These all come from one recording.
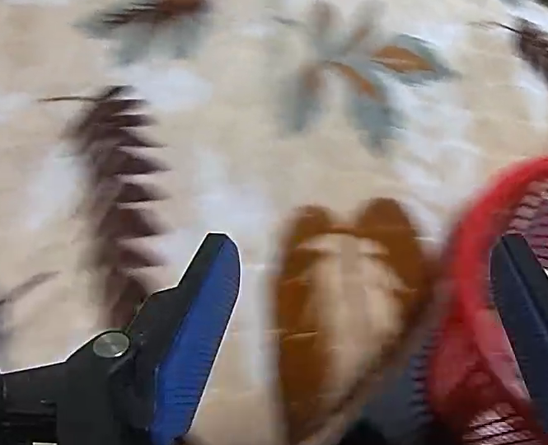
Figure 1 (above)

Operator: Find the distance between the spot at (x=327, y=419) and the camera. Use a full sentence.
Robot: Seen from the camera, the spot at (x=327, y=419) lies at a depth of 25.0 cm.
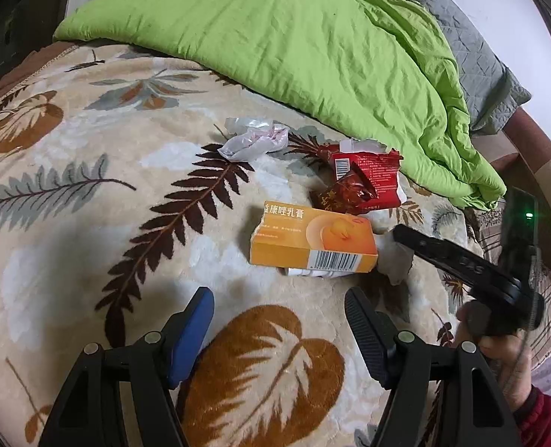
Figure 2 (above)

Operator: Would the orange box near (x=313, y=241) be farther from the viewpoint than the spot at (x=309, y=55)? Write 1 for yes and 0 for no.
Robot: 0
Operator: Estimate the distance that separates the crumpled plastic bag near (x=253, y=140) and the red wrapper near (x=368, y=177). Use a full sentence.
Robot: The Euclidean distance from the crumpled plastic bag near (x=253, y=140) to the red wrapper near (x=368, y=177) measures 13.3 cm.
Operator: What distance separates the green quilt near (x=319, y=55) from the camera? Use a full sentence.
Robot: The range from the camera to the green quilt near (x=319, y=55) is 35.4 cm.
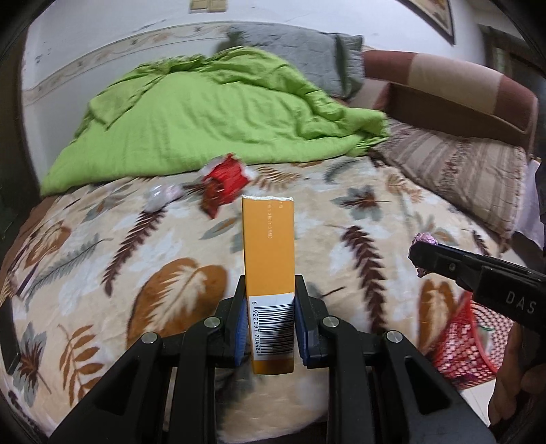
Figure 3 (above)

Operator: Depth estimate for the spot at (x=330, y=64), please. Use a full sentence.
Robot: Measured from the camera, the spot at (x=330, y=64) is 73.9 cm away.
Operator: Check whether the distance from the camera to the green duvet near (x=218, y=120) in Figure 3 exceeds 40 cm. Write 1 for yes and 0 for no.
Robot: 1
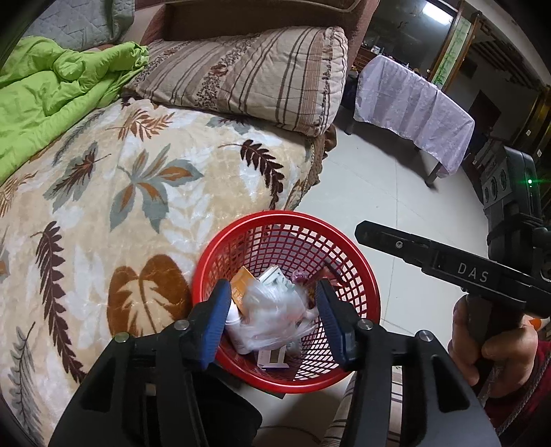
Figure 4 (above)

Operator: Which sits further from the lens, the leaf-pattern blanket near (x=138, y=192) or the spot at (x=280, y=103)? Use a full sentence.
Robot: Depth comparison of the spot at (x=280, y=103) and the leaf-pattern blanket near (x=138, y=192): the farther is the spot at (x=280, y=103).
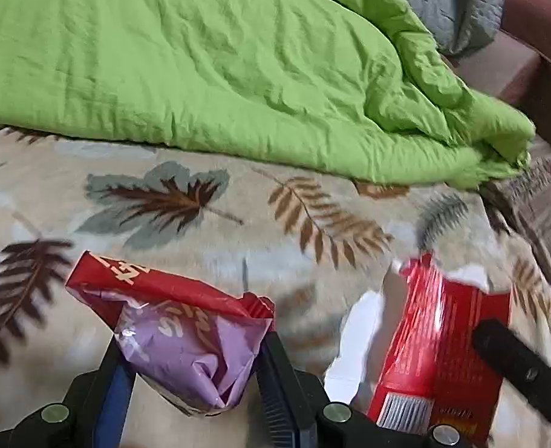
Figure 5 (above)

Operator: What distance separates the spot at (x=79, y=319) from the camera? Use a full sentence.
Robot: The z-distance from the camera to the spot at (x=79, y=319) is 22.2 cm.
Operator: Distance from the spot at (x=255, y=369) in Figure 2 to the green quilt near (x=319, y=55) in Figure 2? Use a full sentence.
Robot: The actual distance between the green quilt near (x=319, y=55) in Figure 2 and the spot at (x=255, y=369) in Figure 2 is close to 48.8 cm.
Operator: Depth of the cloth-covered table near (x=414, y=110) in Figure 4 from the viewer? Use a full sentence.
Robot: Measured from the camera, the cloth-covered table near (x=414, y=110) in Figure 4 is 116.3 cm away.
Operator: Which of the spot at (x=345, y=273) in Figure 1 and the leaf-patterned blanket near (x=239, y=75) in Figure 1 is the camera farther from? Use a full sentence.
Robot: Of the spot at (x=345, y=273) in Figure 1 and the leaf-patterned blanket near (x=239, y=75) in Figure 1, the more distant from the viewpoint is the leaf-patterned blanket near (x=239, y=75) in Figure 1.
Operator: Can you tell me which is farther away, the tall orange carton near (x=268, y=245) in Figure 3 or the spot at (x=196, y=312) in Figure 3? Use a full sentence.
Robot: As for the tall orange carton near (x=268, y=245) in Figure 3 and the spot at (x=196, y=312) in Figure 3, the farther away is the spot at (x=196, y=312) in Figure 3.
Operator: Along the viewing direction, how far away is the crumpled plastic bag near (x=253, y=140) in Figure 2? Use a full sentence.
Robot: From the lens, the crumpled plastic bag near (x=253, y=140) in Figure 2 is about 21.2 cm away.
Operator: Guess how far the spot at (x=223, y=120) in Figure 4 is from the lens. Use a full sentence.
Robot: Looking through the camera, the spot at (x=223, y=120) in Figure 4 is about 39.3 cm away.
